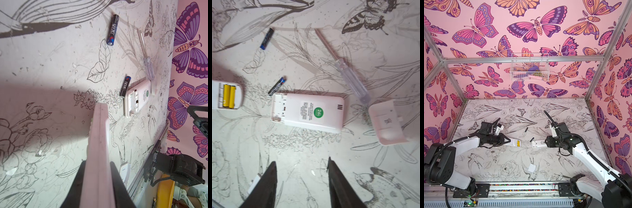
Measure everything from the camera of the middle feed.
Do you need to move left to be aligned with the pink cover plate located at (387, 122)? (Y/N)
N
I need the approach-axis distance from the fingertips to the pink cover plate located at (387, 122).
73 millimeters
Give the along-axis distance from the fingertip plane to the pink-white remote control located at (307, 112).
102 millimeters
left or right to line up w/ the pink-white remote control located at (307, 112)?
right
